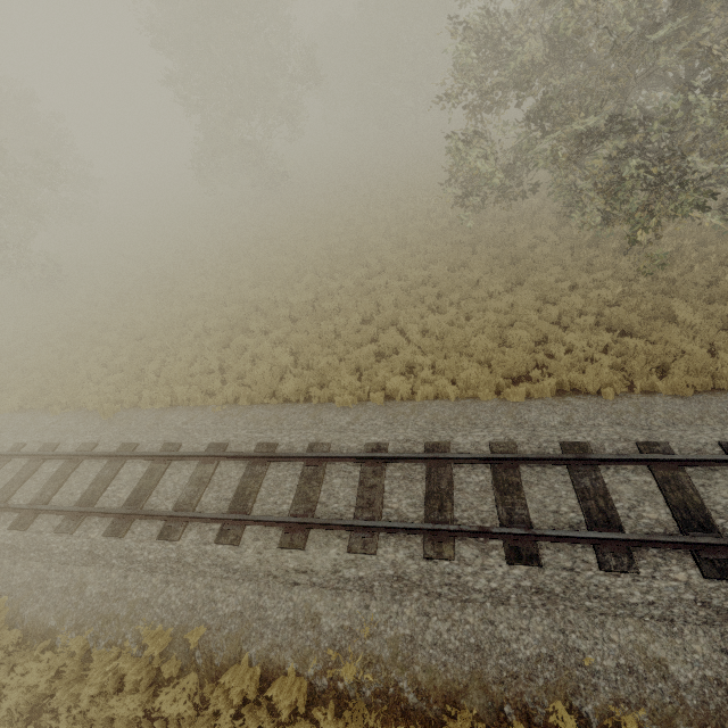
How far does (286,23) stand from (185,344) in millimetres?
25895

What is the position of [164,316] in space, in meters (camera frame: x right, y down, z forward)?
(-9.25, -2.19, 16.86)

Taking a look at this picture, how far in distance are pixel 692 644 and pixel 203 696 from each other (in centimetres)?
745

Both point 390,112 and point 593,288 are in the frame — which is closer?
point 593,288

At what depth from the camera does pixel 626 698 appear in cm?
482

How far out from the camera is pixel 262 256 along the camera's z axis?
2033 cm

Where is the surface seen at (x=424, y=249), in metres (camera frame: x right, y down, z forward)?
(2.89, -5.42, 17.27)

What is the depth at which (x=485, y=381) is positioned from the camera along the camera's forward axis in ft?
32.2

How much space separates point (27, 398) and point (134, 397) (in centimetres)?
506

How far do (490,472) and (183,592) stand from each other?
6.39 meters

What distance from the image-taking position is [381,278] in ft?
50.9

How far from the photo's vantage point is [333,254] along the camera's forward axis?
1783 cm

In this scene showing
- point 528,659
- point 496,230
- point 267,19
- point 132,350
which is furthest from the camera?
point 267,19

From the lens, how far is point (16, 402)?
13.1 m

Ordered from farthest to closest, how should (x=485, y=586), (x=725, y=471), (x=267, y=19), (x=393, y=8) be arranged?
(x=393, y=8) > (x=267, y=19) > (x=725, y=471) > (x=485, y=586)

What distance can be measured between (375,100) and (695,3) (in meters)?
34.1

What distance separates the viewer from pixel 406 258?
16.3 m

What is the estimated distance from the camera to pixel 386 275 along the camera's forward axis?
1552cm

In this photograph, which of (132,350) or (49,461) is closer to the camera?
(49,461)

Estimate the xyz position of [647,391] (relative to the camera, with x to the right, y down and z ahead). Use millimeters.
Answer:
(6901, 678, 8852)

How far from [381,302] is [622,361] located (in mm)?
7859

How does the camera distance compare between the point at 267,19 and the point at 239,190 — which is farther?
the point at 239,190

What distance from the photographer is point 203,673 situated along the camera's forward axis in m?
6.16
